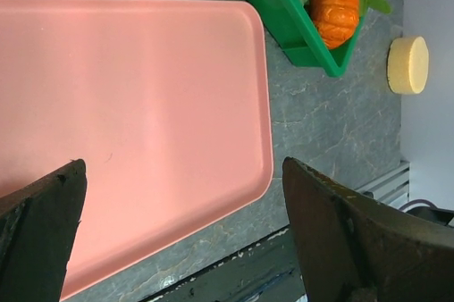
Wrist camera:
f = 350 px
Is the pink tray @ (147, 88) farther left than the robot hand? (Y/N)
Y

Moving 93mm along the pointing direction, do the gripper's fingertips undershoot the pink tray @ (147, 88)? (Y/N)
Y

